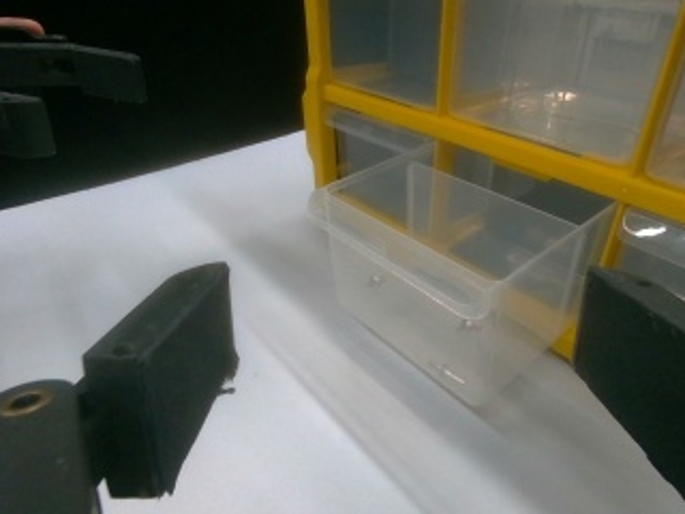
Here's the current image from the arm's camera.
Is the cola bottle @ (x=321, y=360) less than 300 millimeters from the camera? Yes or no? I can't spot any cola bottle.
How far away does pixel (x=424, y=422) sit from the point where this was shot? Roughly is fine. Its depth is about 247 millimeters.
How far does the drawer @ (x=454, y=266) lie from the point of view of this shot? Roughly is fine. Close to 187 millimeters.
